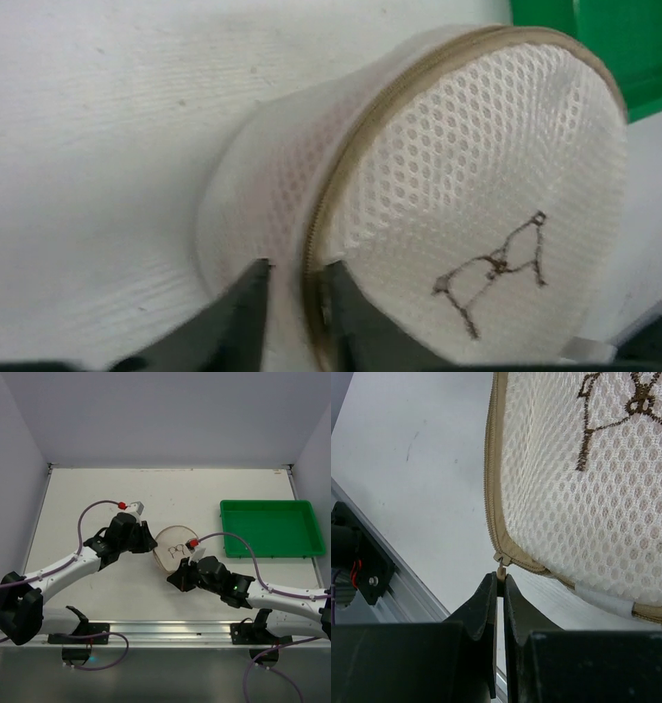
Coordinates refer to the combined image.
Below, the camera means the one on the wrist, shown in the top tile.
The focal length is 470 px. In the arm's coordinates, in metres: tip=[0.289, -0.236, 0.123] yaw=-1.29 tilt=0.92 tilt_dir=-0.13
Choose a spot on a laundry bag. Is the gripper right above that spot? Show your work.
Laundry bag: pixel (477, 173)
Going straight down, the gripper lands at: (305, 264)
Gap right in the image ≈ 0.054 m
Gap up in the image ≈ 0.029 m
Image right, in the arm's axes = (cos(yaw), sin(yaw)) = (cos(-1.29), sin(-1.29)) = (0.277, -0.961)
Image up, in the arm's axes = (-sin(yaw), cos(yaw)) = (0.961, 0.277)
Move = gap right × image right + gap up × image up = 0.054 × (0.277, -0.961) + 0.029 × (0.961, 0.277) = (0.043, -0.044) m
New position = tip + move = (0.289, -0.236) + (0.043, -0.044) = (0.332, -0.280) m
Length of the move = √(0.043² + (-0.044)²) = 0.062 m
Lined up (within 0.02 m)? 0.062 ≥ 0.02, so no
